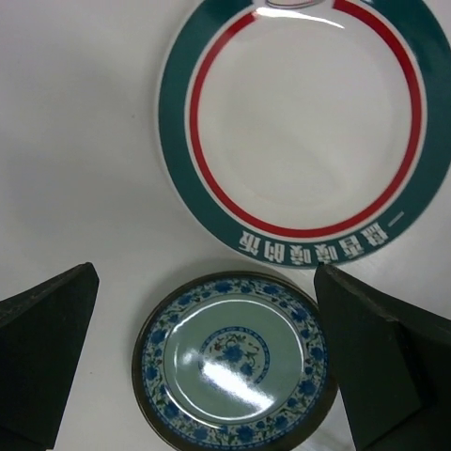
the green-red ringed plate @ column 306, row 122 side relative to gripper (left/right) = right
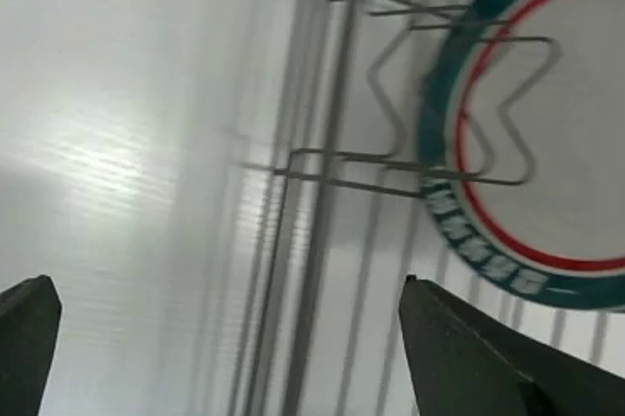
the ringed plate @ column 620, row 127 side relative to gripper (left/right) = right
